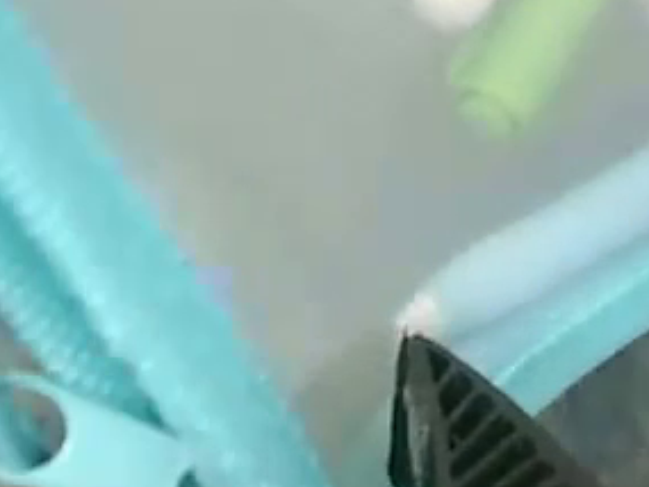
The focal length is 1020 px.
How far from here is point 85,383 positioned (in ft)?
0.300

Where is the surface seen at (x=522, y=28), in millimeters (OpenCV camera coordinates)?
(32, -34, 161)

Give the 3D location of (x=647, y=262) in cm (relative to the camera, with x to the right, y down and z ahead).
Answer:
(5.0, 0.3, 15.5)

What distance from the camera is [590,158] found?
0.538ft

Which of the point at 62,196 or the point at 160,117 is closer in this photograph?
the point at 62,196

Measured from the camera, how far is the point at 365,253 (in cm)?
15.7

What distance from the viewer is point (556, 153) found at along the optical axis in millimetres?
163

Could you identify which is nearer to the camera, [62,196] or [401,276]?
[62,196]

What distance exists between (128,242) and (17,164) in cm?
1.1

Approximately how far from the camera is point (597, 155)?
0.539 feet

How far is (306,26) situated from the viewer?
0.511 ft

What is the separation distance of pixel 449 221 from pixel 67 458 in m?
0.087

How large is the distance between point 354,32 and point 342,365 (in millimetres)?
51

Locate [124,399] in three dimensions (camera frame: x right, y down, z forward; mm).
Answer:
(-17, 14, 92)

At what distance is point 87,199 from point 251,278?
0.065 metres

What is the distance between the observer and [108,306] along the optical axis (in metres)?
0.089

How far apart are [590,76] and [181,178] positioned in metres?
0.068

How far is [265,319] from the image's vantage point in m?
0.151

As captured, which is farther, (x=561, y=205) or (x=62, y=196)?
(x=561, y=205)

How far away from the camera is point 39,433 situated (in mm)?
89
